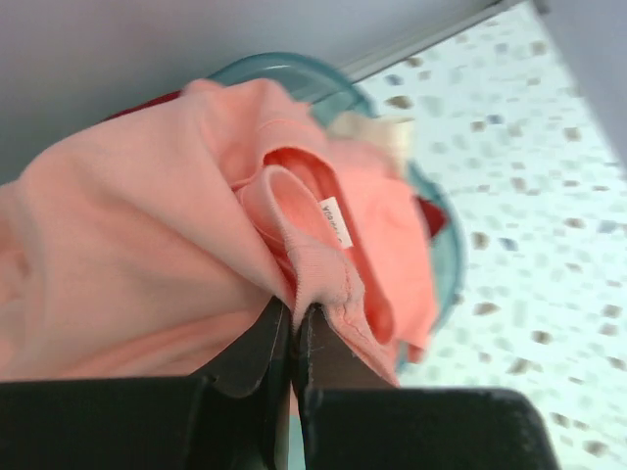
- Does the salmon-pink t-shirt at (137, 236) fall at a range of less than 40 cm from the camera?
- Yes.
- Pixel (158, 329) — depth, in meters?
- 0.142 m.
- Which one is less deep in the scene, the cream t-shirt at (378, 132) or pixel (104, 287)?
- Pixel (104, 287) is closer to the camera.
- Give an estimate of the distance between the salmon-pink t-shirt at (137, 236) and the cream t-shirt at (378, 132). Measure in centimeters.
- I get 20.0 cm.
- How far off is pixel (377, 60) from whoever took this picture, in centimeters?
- Maybe 41.5 cm.
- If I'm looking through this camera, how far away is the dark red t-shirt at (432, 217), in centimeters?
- It's about 30.0 cm away.
